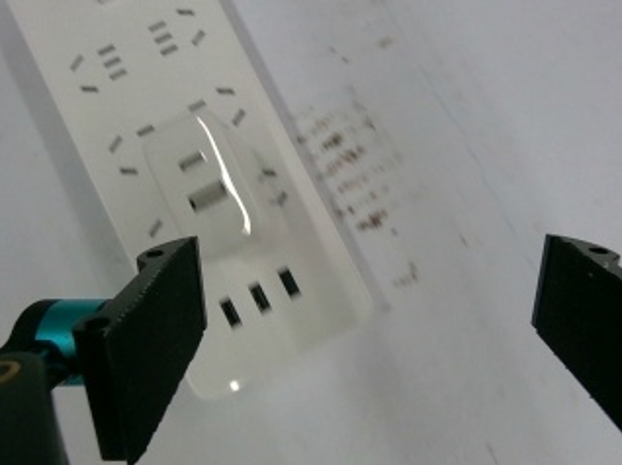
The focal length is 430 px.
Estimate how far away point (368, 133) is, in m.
0.217
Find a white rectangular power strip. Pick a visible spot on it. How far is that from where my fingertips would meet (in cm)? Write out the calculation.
Where the fingertips would meet: at (357, 266), depth ≈ 11.2 cm
White rectangular power strip: at (184, 143), depth ≈ 18.4 cm
Ahead = object depth − fingertip depth = 18.4 − 11.2 = 7.2 cm
Right of the fingertips ≈ -6.9 cm
Down from the fingertips ≈ -4.8 cm
Distance = √(ahead² + right² + down²) = √(7.2² + (-6.9)² + (-4.8)²) = 11.1 cm
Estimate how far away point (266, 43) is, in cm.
22.1
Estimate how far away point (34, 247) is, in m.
0.209
